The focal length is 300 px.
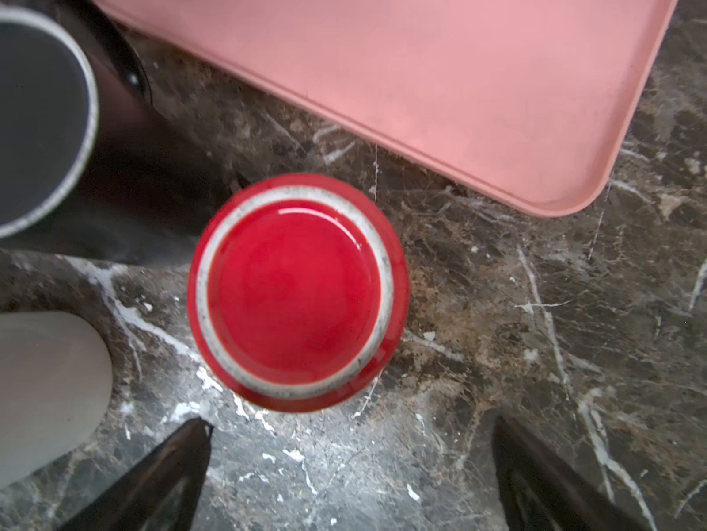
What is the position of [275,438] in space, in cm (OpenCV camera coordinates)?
(-4.8, 9.8, 18.1)

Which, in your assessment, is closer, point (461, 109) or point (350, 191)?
point (350, 191)

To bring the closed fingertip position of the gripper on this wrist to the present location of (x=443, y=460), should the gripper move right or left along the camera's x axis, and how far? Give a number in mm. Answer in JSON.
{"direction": "right", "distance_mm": 54}

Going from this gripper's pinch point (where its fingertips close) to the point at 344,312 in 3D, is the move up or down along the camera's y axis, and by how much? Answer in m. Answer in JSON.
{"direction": "up", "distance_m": 0.035}

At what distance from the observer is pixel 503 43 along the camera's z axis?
0.198 metres

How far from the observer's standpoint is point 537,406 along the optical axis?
0.590 feet

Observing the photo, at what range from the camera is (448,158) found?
0.192m

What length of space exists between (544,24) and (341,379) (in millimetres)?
247

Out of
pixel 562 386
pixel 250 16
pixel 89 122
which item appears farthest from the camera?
pixel 250 16

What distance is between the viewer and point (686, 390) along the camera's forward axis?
7.05 inches

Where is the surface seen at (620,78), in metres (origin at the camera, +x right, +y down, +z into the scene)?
(0.172, -0.112, 0.193)

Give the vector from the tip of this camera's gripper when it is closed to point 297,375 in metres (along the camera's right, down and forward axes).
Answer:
(-0.018, -0.015, 0.006)

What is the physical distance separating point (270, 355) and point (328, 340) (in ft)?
0.069

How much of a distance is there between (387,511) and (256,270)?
0.160m

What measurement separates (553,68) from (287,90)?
0.576ft

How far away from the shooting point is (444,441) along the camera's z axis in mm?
179

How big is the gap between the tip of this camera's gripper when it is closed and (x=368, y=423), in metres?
0.094

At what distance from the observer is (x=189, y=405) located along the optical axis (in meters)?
0.184

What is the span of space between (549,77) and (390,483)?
259mm

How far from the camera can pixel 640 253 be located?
0.613ft

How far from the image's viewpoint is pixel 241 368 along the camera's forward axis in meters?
0.100

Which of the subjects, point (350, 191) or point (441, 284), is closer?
point (350, 191)

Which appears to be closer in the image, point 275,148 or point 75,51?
point 75,51

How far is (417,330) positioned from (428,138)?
0.115 metres

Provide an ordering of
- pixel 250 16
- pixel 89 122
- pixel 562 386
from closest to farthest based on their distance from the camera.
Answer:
1. pixel 89 122
2. pixel 562 386
3. pixel 250 16

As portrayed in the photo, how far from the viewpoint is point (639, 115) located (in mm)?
195

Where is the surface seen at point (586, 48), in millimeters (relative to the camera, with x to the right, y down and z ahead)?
(152, -132, 196)
